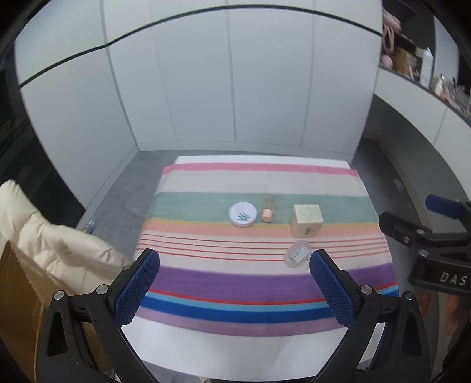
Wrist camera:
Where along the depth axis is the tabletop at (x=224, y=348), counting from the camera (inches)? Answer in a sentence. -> Looking through the camera, the tabletop at (x=224, y=348) is about 8.4 in away.
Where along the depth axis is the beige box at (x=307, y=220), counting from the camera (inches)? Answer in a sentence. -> Looking through the camera, the beige box at (x=307, y=220) is about 12.0 in away.
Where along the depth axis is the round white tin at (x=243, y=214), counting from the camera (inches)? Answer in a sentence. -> Looking through the camera, the round white tin at (x=243, y=214) is about 14.4 in away.
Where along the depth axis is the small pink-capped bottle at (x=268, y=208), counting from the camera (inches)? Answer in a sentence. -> Looking through the camera, the small pink-capped bottle at (x=268, y=208) is about 14.5 in away.
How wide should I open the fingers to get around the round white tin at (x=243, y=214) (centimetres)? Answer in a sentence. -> To fit around the round white tin at (x=243, y=214), the fingers should spread 5.8 cm.
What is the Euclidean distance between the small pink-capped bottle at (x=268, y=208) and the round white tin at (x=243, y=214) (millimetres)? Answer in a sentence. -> The distance from the small pink-capped bottle at (x=268, y=208) to the round white tin at (x=243, y=214) is 55 mm.
